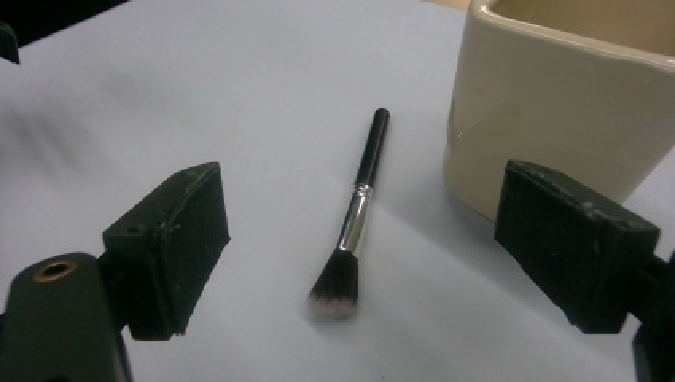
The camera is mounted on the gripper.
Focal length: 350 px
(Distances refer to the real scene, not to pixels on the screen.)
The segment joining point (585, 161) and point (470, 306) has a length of 80mm.
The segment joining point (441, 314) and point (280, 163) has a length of 141mm.
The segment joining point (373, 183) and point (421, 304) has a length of 78mm.
